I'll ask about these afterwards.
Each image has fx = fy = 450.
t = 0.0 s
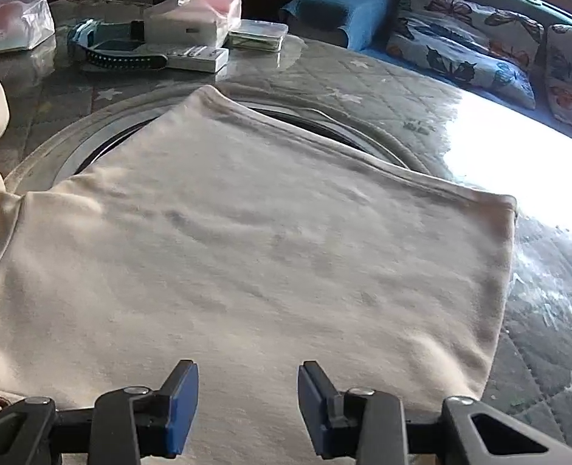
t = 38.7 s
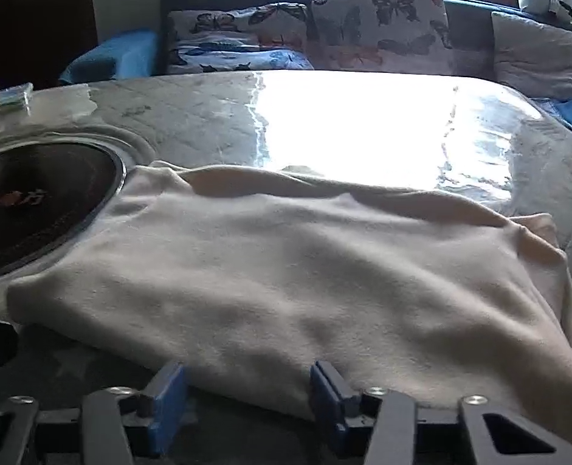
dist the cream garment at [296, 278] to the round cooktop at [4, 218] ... 0.241 m
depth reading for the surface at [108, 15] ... 1.925 m
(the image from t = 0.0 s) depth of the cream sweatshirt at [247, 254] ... 0.255 m
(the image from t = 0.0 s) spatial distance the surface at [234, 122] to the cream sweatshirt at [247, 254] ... 0.155 m
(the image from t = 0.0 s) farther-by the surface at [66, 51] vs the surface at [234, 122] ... 0.101 m
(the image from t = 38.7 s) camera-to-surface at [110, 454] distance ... 0.065 m
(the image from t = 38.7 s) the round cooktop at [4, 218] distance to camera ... 0.297 m
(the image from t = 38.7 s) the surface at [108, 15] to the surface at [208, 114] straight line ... 1.920 m
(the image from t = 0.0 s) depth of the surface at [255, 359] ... 0.200 m
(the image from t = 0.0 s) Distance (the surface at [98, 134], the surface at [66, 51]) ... 0.222 m
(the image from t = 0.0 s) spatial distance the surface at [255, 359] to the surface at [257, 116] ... 0.235 m
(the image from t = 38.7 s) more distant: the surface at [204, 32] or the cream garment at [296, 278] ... The surface at [204, 32]
